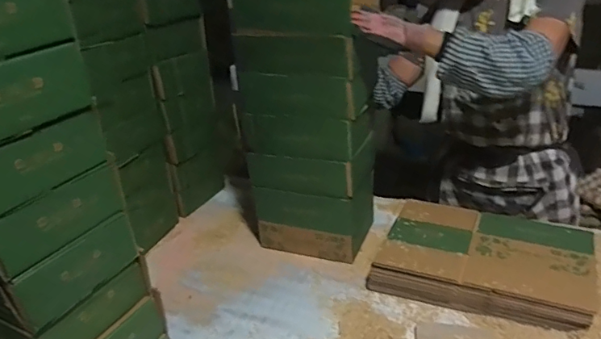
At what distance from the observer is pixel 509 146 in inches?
46.25

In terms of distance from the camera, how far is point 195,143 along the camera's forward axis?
135.8 centimetres

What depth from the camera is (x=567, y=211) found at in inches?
48.36

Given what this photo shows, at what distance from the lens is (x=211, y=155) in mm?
1446

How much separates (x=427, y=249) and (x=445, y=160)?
312 millimetres

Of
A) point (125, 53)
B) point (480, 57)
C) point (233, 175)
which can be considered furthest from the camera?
point (233, 175)

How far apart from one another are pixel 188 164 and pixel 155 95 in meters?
0.22

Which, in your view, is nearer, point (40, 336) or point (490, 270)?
point (40, 336)

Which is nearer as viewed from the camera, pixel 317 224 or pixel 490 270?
pixel 490 270

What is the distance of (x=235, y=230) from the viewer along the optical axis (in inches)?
52.84

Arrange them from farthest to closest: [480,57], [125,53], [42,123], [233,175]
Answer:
[233,175], [125,53], [480,57], [42,123]

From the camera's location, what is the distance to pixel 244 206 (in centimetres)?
147.1

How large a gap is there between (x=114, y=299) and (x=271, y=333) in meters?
0.33

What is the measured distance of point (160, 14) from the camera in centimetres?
119.7

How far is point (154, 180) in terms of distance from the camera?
126.7 centimetres

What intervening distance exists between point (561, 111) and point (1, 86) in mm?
1132

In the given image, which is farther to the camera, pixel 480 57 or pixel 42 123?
pixel 480 57

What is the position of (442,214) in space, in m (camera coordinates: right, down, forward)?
(0.362, 0.114, 1.232)

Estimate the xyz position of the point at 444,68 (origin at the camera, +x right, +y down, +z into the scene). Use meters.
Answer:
(0.282, -0.198, 0.954)

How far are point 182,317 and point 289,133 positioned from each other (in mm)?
459

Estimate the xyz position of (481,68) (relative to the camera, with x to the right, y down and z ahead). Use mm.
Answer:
(348, -195, 936)

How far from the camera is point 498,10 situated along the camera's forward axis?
44.49 inches

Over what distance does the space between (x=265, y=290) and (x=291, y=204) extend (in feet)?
0.68
